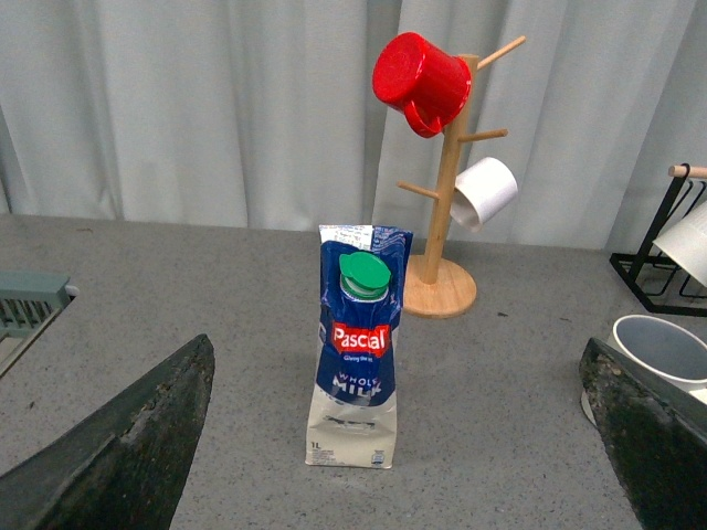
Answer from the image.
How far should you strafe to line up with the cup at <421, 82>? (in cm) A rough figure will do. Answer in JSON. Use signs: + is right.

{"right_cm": 5}

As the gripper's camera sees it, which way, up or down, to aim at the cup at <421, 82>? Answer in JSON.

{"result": "up"}

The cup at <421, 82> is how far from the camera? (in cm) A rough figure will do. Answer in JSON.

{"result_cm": 39}

